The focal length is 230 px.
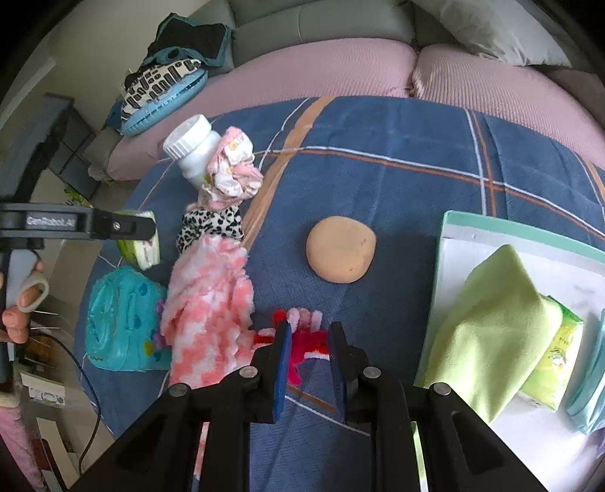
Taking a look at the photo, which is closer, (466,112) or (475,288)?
(475,288)

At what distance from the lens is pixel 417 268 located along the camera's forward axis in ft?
0.49

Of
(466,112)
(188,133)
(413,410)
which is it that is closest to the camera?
(413,410)

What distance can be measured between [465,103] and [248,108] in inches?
14.74

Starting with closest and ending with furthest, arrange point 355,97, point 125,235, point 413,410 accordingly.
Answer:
point 413,410 → point 125,235 → point 355,97

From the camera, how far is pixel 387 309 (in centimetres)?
14.6

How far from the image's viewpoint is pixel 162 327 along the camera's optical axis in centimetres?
13.5

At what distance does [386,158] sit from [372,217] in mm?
71

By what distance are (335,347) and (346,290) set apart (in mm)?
69

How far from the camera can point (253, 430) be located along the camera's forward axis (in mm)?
135

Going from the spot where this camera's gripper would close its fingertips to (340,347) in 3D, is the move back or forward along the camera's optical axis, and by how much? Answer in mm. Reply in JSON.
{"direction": "back", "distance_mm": 33}

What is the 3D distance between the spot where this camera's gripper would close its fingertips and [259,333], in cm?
3.4

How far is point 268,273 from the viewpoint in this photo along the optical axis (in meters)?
0.19

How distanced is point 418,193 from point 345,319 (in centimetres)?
11.9

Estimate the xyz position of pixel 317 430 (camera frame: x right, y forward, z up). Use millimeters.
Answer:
(7, 125, -107)

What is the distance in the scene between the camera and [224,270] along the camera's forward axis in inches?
5.56

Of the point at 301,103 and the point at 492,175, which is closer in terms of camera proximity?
the point at 492,175

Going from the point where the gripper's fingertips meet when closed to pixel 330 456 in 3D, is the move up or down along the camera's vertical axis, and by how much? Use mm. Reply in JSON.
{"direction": "down", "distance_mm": 87}

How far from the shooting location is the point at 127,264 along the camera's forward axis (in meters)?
0.26

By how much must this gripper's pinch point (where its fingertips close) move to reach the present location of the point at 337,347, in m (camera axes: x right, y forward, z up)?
(0.012, -0.033, 0.002)

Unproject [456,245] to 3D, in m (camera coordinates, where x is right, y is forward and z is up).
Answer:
(0.108, 0.142, 0.016)

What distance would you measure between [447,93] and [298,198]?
32.5 cm

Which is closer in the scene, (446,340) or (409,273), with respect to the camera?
(446,340)

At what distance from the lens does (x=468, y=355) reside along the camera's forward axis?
0.09 metres

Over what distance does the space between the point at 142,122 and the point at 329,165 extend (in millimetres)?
902

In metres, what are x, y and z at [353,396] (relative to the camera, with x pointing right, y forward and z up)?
(0.016, 0.071, -0.045)

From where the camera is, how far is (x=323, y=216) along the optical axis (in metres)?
0.19
